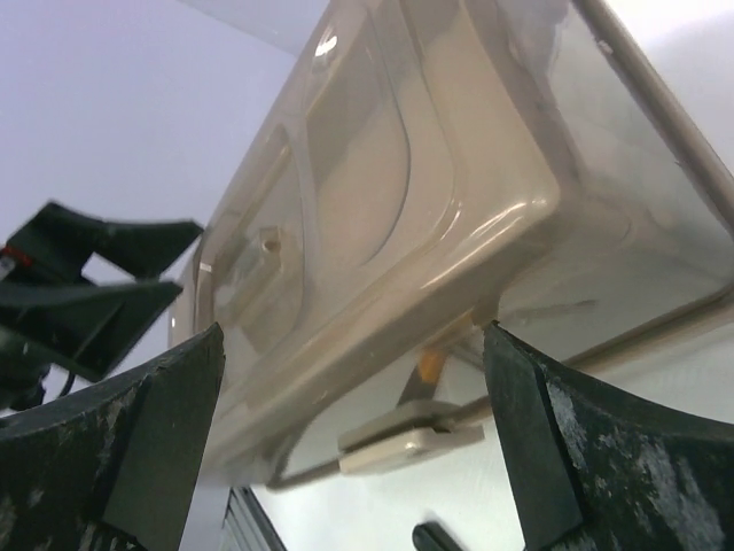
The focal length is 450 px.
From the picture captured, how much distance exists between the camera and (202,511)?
2.577 feet

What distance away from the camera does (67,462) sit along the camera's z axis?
0.238 ft

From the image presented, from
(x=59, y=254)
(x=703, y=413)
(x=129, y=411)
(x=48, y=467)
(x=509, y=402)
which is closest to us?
(x=48, y=467)

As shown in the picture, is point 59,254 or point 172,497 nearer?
point 172,497

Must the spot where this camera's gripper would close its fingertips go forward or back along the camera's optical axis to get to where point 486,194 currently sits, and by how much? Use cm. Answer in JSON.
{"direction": "back", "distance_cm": 2.7}

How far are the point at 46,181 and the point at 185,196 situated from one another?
17.3 cm

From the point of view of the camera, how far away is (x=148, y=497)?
0.323ft

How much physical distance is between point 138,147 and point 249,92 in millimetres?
188

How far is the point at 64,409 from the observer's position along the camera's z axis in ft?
0.277

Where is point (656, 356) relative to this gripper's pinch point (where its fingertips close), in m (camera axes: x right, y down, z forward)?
(0.179, 0.028, 0.120)

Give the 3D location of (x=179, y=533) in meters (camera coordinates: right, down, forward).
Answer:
(-0.049, 0.066, 0.114)

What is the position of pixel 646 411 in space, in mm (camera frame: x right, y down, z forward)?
(48, 23, 78)

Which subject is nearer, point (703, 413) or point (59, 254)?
point (703, 413)

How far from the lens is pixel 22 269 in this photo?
31.1cm

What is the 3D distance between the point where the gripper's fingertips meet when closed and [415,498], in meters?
0.339

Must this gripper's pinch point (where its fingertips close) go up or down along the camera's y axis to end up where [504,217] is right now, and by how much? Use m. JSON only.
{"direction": "up", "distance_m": 0.035}

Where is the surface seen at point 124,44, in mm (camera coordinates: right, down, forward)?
(-334, -317, 605)

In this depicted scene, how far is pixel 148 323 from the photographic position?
293 millimetres

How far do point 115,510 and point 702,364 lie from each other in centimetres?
28.8

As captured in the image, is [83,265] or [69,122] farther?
[69,122]

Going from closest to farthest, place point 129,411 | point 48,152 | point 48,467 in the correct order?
point 48,467, point 129,411, point 48,152

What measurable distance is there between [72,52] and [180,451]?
0.665 m

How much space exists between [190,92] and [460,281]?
0.661 m

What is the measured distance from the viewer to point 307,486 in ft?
1.951

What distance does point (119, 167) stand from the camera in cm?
62.6

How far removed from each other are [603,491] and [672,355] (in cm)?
23.8

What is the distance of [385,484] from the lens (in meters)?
0.465
